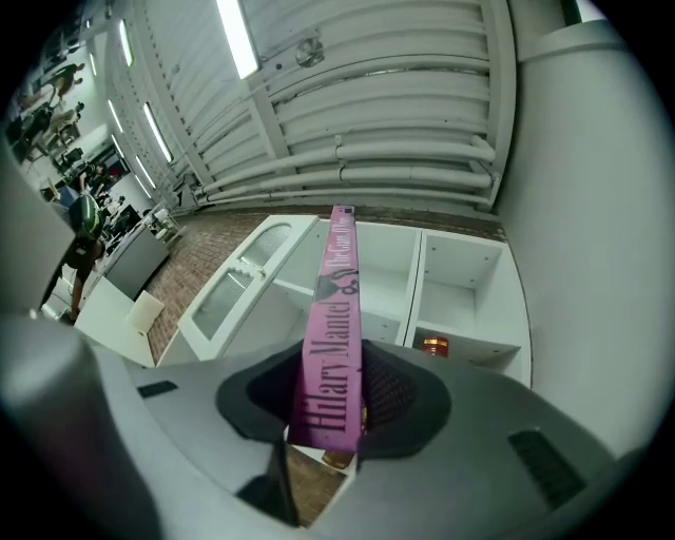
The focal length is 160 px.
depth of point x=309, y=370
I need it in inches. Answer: 3.1 inches.
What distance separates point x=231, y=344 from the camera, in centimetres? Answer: Roughly 36.7 centimetres from the viewpoint.
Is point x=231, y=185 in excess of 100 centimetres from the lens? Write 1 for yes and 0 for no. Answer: 1
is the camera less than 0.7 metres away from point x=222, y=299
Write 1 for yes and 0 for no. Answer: 1
